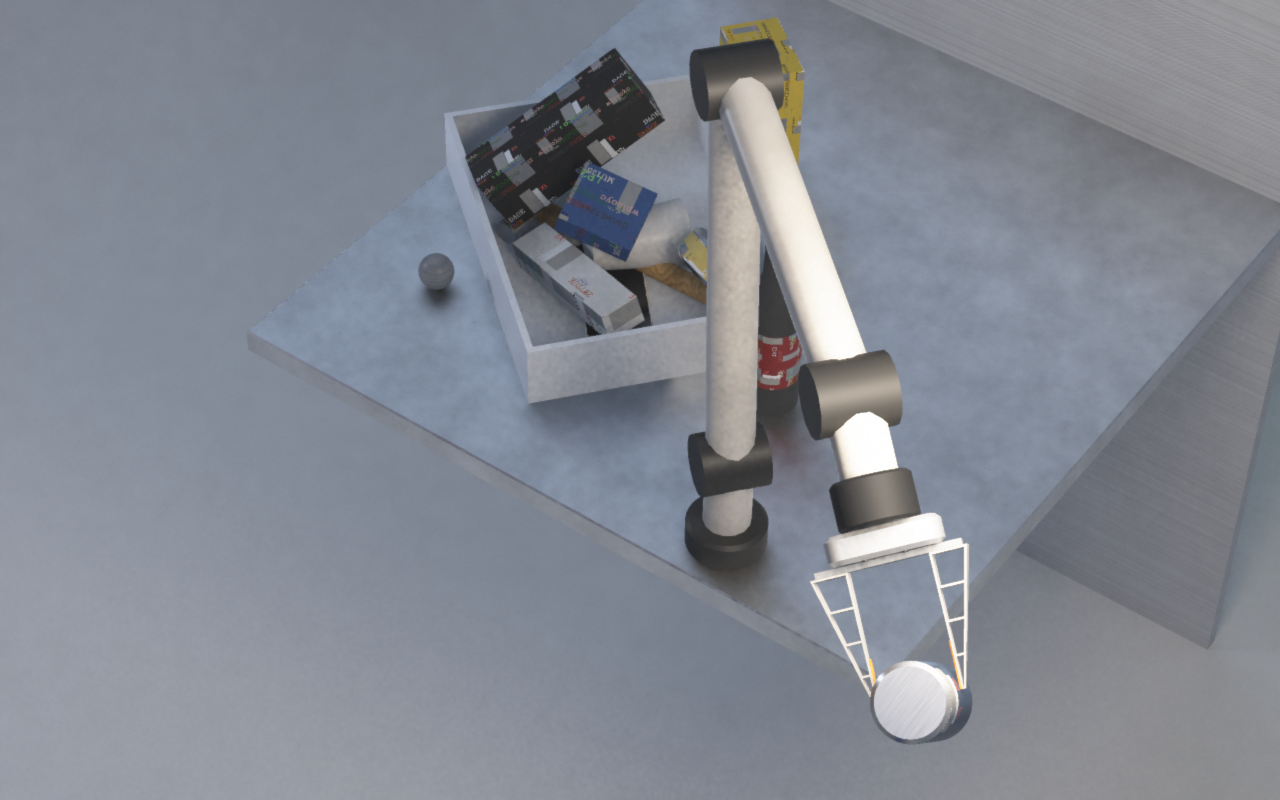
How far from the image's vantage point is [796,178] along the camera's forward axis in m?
2.64

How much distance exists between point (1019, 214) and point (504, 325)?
61.2cm

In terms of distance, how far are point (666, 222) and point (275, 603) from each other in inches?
38.86

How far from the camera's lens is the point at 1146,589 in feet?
13.21

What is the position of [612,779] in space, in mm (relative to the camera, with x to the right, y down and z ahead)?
(-35, 477, 3856)

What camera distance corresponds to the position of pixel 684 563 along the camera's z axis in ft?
10.14

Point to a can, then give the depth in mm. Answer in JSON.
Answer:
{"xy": [920, 702], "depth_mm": 2435}

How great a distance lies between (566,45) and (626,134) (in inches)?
61.06

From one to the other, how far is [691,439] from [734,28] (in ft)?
2.06

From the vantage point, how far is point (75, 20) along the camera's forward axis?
4.92m

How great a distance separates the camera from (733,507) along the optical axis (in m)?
3.04

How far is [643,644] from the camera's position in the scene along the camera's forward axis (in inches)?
157.99

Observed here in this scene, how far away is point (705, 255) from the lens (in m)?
3.27

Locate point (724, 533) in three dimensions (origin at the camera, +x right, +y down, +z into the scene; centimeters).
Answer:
(8.5, 13.4, 306.9)

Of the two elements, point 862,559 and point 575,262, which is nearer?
point 862,559

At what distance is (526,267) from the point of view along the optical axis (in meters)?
3.37

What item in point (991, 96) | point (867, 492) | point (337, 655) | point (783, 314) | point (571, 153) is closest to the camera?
point (867, 492)

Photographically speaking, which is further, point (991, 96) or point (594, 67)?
point (991, 96)
